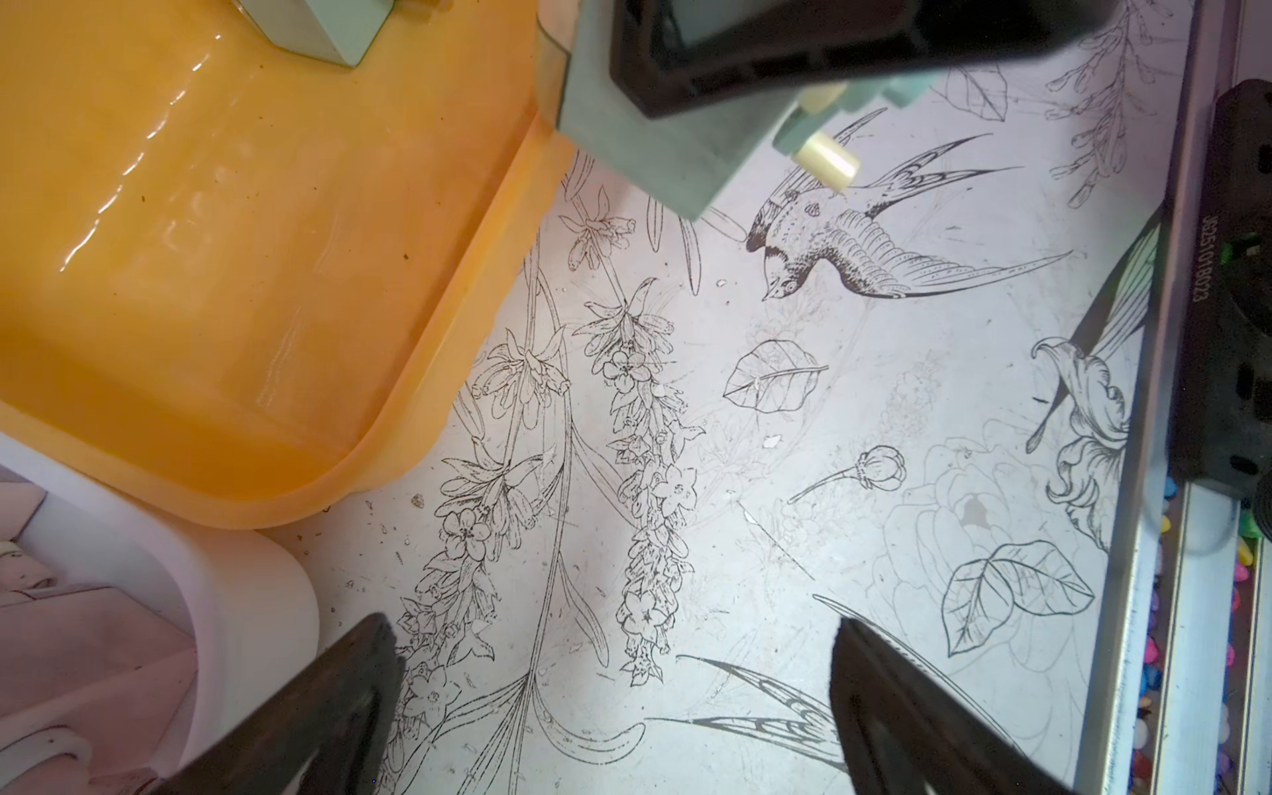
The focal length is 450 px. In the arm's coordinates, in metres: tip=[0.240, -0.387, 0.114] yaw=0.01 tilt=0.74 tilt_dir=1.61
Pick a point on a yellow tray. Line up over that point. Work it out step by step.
Yellow tray: pixel (271, 219)
Where the gripper would land: (622, 580)
Offset right in the image ~ -0.175 m
Offset up in the image ~ 0.162 m
Image right, in the arm's axes = (cos(yaw), sin(yaw)) = (cos(0.01), sin(0.01)) = (1.000, 0.010)
Image up, in the arm's axes = (-sin(yaw), cos(yaw)) = (-0.010, 1.000)
Move = offset right * image right + offset up * image up = -0.175 * (1.000, 0.010) + 0.162 * (-0.010, 1.000) = (-0.177, 0.160) m
Target = tip + move = (0.240, -0.387) + (-0.177, 0.160) = (0.063, -0.227) m
Distance to move = sqrt((-0.177)**2 + 0.160**2) = 0.239 m
Lined up before moving (within 0.02 m)? 0.239 >= 0.02, so no
